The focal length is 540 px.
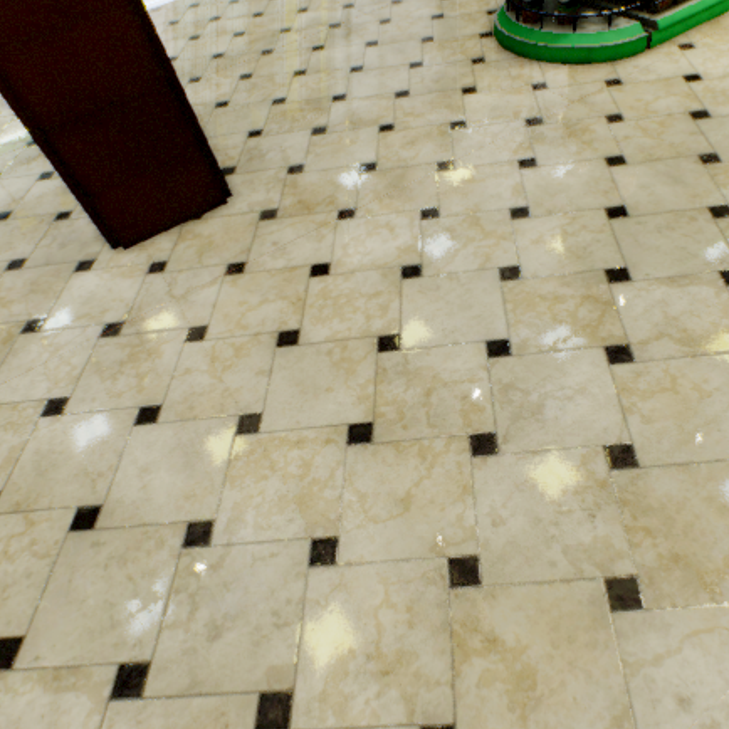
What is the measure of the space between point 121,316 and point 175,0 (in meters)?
5.02

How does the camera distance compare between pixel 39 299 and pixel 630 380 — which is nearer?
pixel 630 380

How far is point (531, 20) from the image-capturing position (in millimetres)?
3649

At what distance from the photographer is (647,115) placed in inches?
115

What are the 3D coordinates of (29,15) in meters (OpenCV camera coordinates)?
(-1.29, -1.35, 2.42)

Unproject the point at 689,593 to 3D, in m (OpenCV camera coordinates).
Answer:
(0.88, 0.62, 1.31)

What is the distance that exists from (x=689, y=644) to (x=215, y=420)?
1.72 m

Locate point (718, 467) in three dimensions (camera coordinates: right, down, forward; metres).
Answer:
(1.09, 0.32, 1.51)

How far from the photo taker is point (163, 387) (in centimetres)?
231

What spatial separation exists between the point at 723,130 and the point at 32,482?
11.6 ft

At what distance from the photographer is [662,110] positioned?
2.92 metres

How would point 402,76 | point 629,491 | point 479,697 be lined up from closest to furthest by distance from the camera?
1. point 479,697
2. point 629,491
3. point 402,76

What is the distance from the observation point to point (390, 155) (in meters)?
3.19

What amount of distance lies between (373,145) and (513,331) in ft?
5.79

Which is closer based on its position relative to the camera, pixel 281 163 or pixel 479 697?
pixel 479 697

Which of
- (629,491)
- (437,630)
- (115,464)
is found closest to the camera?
(437,630)

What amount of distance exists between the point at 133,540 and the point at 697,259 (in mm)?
2386

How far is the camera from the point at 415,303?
7.60 feet

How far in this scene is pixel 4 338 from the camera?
109 inches

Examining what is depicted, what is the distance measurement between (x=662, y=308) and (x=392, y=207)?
1.44 meters

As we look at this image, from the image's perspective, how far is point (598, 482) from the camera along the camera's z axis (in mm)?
1578

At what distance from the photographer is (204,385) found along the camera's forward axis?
2.27m

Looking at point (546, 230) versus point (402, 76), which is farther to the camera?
point (402, 76)
